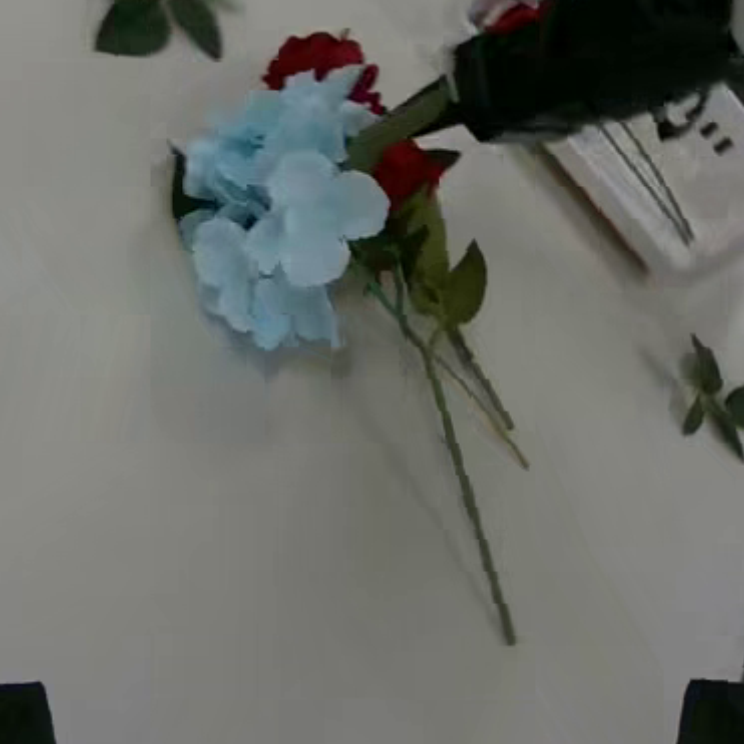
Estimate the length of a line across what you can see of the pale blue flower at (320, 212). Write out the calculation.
Physical span ≈ 5.9 cm
Edge pixels: (289, 279), (341, 170)
Apparent span = √((341 − 289)² + (279 − 170)²) = 121 px
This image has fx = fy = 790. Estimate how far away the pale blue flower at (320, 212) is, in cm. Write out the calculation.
Distance from the camera = focal length × physical span / apparent span = 790 × 5.9 / 121 = 38.5 cm
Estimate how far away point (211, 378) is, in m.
0.414
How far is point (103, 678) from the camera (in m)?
0.307
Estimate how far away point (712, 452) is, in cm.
66.2
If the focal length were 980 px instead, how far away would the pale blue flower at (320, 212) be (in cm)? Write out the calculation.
Distance from the camera = focal length × physical span / apparent span = 980 × 5.9 / 121 = 47.8 cm
